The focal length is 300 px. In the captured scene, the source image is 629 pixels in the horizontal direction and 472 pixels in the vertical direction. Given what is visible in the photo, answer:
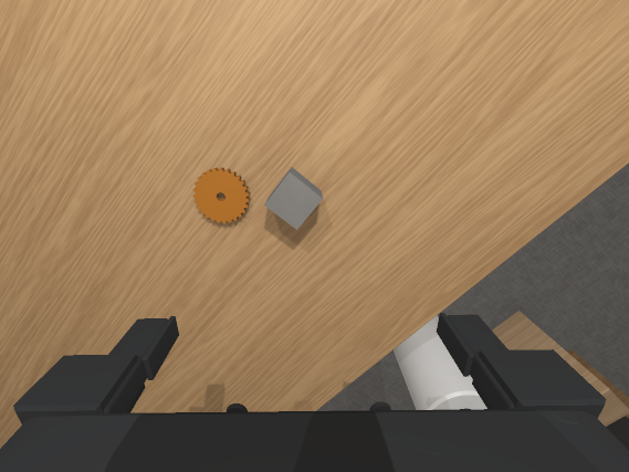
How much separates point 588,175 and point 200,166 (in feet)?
1.14

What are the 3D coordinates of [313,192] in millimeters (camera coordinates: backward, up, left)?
(-246, 35, 1)

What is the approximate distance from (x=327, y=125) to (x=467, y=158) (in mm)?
127

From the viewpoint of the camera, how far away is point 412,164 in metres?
0.27

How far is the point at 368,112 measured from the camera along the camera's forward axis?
0.26 meters

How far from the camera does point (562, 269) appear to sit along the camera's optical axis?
1.38m

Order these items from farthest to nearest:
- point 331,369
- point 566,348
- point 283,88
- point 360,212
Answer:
point 566,348, point 331,369, point 360,212, point 283,88

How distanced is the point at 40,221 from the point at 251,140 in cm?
22.1

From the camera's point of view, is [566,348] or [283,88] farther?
[566,348]

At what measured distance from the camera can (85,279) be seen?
12.02 inches

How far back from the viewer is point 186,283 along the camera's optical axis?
12.18 inches

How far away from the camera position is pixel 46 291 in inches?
12.16

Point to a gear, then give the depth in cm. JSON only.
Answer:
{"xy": [224, 186], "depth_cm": 26.9}

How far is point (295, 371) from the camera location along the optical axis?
35.1cm

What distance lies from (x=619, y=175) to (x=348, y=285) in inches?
59.79

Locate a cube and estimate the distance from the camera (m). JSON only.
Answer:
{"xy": [294, 198], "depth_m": 0.247}

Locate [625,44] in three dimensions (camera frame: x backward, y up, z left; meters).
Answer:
(-0.248, 0.149, -0.242)

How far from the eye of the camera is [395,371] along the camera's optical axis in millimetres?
1557
